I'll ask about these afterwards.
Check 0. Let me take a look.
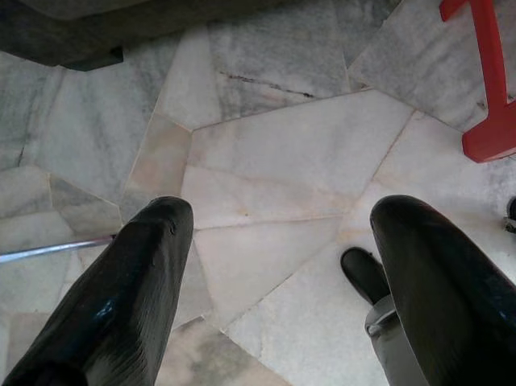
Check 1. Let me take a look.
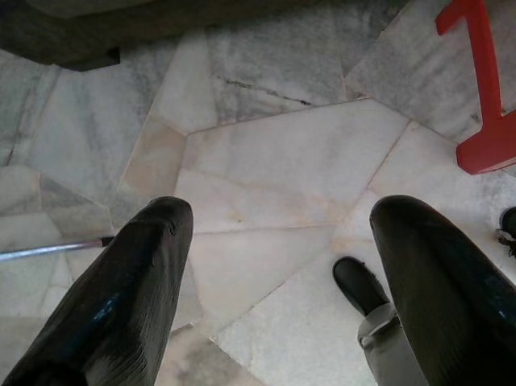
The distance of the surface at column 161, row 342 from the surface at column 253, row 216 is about 614mm.
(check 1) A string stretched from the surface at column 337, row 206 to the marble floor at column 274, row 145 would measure 180mm.
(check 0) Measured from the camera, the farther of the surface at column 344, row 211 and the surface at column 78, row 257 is the surface at column 78, row 257.
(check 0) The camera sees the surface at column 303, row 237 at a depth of 675mm.
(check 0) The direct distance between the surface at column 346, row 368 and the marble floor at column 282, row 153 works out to 453mm.
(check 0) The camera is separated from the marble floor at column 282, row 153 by 692mm.
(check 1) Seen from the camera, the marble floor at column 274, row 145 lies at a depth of 691mm.
